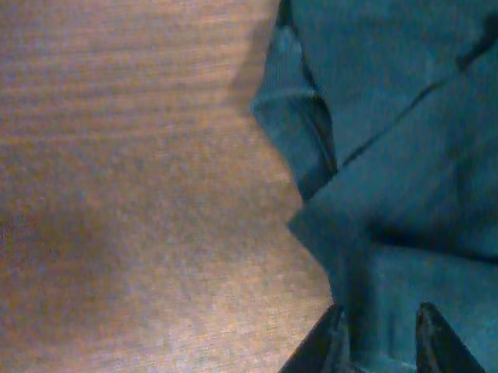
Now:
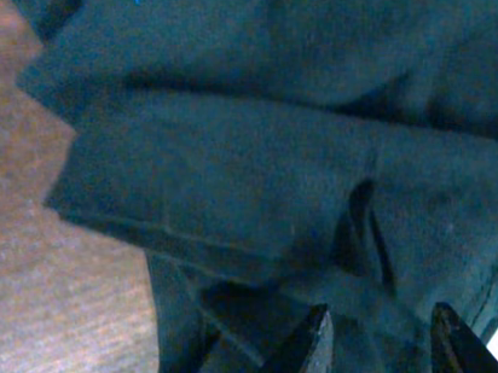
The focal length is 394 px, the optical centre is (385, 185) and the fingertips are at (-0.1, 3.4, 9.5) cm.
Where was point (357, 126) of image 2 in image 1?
out of view
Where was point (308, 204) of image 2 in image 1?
[484, 343]
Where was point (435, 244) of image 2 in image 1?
out of view
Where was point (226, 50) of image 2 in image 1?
[425, 206]
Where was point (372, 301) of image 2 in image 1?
out of view
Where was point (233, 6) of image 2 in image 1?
[433, 174]
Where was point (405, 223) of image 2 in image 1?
out of view
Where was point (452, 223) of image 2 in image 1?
out of view
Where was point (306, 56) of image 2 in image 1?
[487, 215]
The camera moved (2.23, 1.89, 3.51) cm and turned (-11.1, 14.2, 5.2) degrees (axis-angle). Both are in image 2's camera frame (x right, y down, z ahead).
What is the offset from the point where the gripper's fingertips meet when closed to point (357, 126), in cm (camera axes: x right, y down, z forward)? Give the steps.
Match in image 1: out of view, so can't triangulate
Depth by eye ≈ 12.1 cm
Right of the camera = (x − centre x) × depth / focal length = (357 − 385) × 12.1 / 394 = -0.9 cm
Down from the camera = (y − centre y) × depth / focal length = (126 − 185) × 12.1 / 394 = -1.8 cm
Offset = (right, down, depth) − fingertips = (-0.9, -1.8, 12.1) − (-0.1, 3.4, 9.5) = (-0.8, -5.2, 2.6) cm
Between the fingers? no
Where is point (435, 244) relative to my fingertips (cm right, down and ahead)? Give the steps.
Match in image 1: out of view, so can't triangulate
Depth by eye ≈ 12.8 cm
Right of the camera = (x − centre x) × depth / focal length = (435 − 385) × 12.8 / 394 = 1.6 cm
Down from the camera = (y − centre y) × depth / focal length = (244 − 185) × 12.8 / 394 = 1.9 cm
Offset = (right, down, depth) − fingertips = (1.6, 1.9, 12.8) − (-0.1, 3.4, 9.5) = (1.7, -1.5, 3.3) cm
Between the fingers? no
